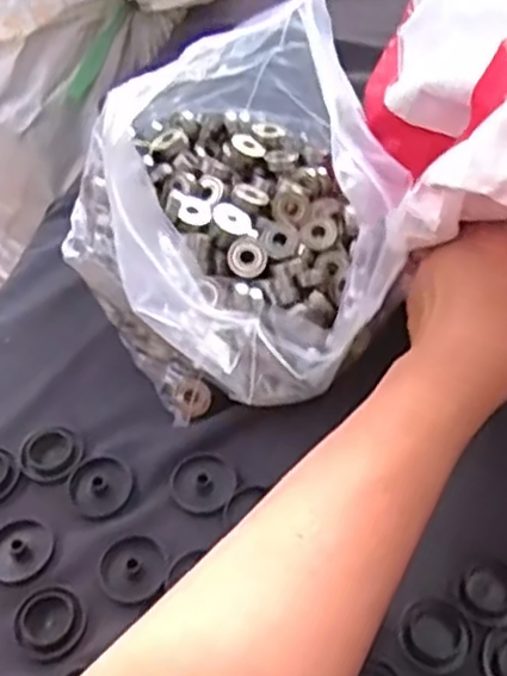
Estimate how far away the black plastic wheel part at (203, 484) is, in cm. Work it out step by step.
Opposite edges: (169, 483), (238, 483)
True size ≈ 3.6 cm
Size in the image = 238 - 169 = 69 px
Focal length ≈ 830 px
Distance = focal length × true size / size in the image = 830 × 3.6 / 69 = 43.3 cm
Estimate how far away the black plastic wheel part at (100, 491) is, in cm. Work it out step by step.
Opposite edges: (68, 487), (133, 487)
True size ≈ 3.4 cm
Size in the image = 133 - 68 = 65 px
Distance = focal length × true size / size in the image = 830 × 3.4 / 65 = 43.4 cm
